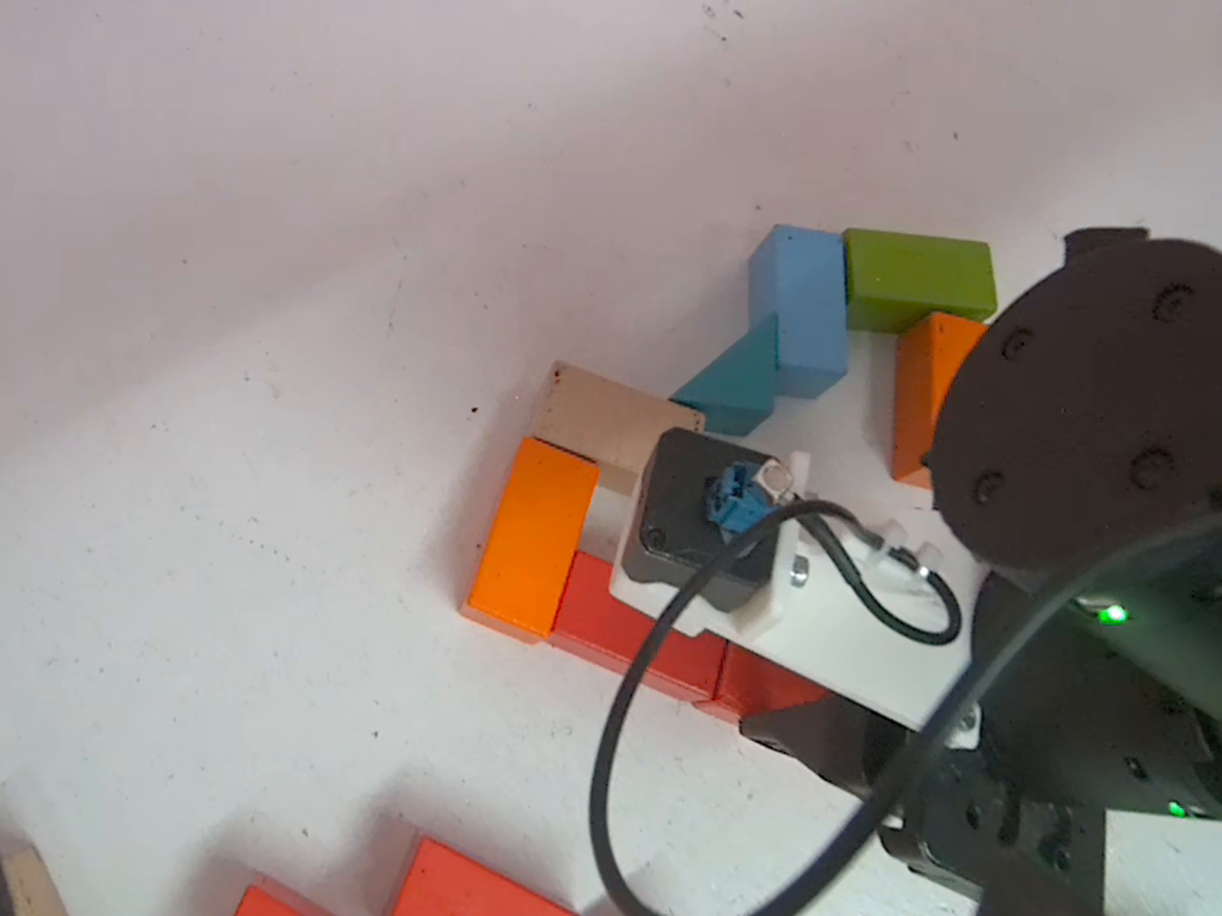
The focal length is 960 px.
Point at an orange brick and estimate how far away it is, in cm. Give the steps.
Position in the image: (554, 484)
Endpoints: (504, 629), (564, 451)
Apparent size = sqrt((564 - 504)^2 + (629 - 451)^2) = 188 px
Physical size ≈ 6.1 cm
Distance from the camera = focal length * physical size / apparent size = 960 * 6.1 / 188 = 31.1 cm
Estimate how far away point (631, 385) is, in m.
0.384
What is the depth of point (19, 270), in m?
0.369
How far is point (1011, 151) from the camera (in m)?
0.443
